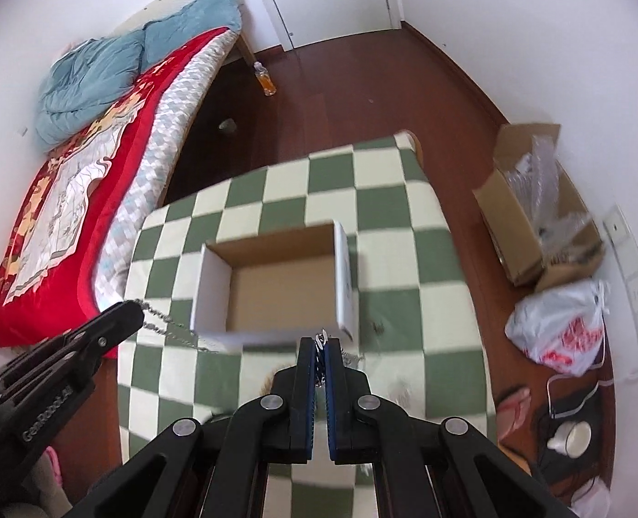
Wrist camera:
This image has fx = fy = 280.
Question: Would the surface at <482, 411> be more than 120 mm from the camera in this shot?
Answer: yes

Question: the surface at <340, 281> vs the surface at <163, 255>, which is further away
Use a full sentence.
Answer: Between the surface at <340, 281> and the surface at <163, 255>, the more distant from the lens is the surface at <163, 255>.

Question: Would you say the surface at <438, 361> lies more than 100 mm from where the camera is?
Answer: yes

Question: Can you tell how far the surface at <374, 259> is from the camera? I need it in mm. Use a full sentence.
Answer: The camera sees the surface at <374, 259> at a depth of 352 mm.

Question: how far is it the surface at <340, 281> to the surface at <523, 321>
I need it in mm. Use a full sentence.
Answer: The actual distance between the surface at <340, 281> and the surface at <523, 321> is close to 584 mm.

